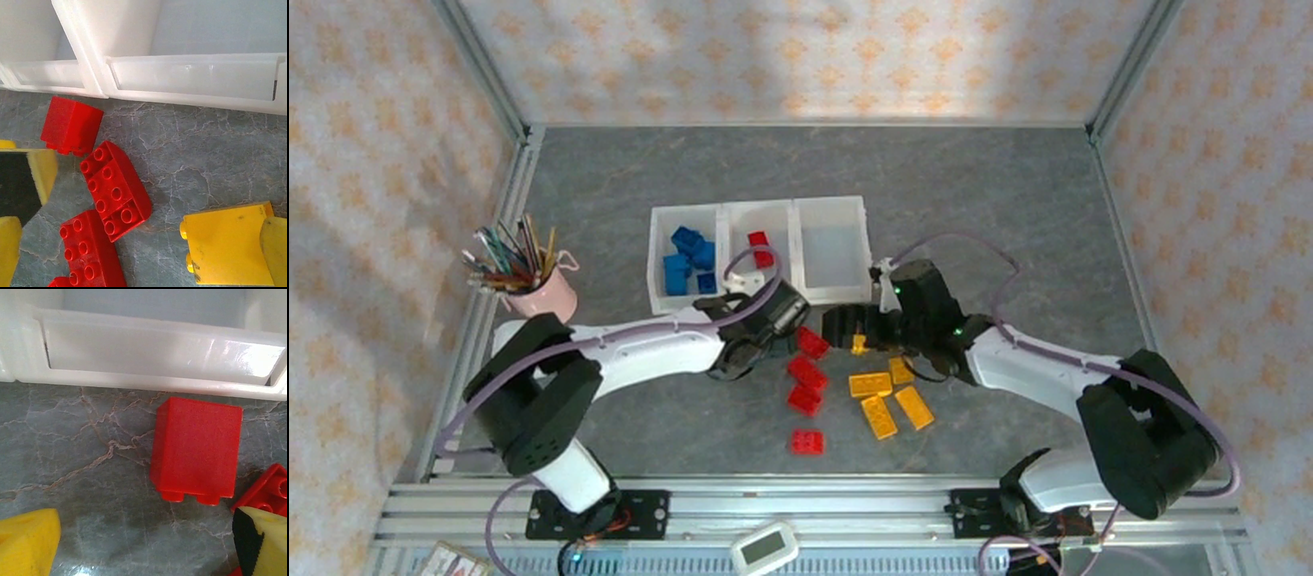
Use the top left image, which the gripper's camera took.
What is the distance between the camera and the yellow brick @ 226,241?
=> 10.7 centimetres
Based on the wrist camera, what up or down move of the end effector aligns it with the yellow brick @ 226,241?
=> down: 1.7 centimetres
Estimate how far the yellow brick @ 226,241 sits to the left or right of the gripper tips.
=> right: 3.9 centimetres
